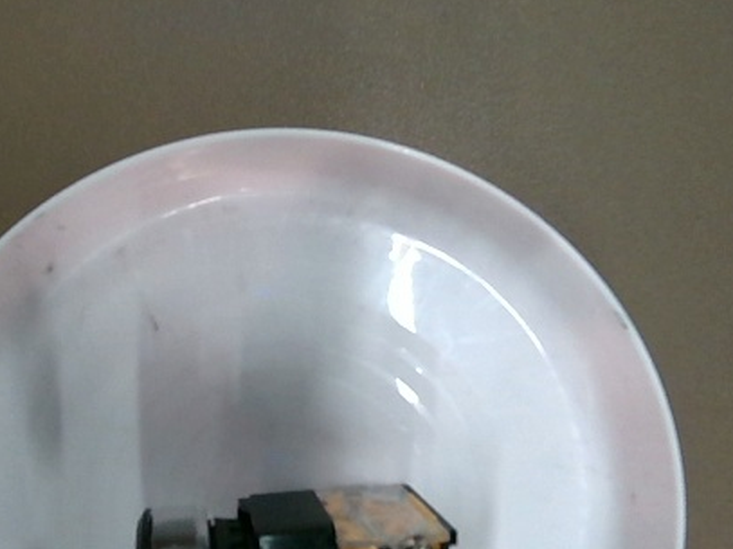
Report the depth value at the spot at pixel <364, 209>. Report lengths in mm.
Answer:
164 millimetres
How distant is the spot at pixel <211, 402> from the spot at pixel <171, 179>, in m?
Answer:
0.054 metres
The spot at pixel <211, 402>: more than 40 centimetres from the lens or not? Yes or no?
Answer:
no
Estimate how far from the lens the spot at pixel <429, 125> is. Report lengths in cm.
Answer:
17.6 centimetres
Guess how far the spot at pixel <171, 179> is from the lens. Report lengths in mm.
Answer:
155 millimetres
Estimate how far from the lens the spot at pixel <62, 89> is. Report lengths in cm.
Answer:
16.6 centimetres
